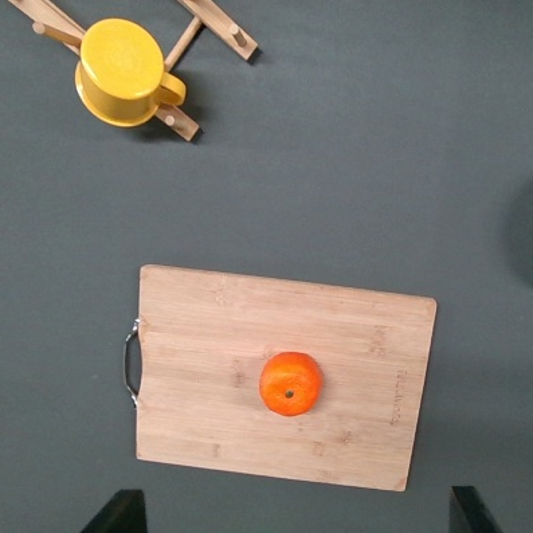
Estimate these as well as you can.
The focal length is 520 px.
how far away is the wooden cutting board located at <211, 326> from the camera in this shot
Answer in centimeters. 59
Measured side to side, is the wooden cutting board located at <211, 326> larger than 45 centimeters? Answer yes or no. no
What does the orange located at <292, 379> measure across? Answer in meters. 0.07
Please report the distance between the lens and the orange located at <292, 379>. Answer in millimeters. 547
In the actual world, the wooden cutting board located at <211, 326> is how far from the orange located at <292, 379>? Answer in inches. 5
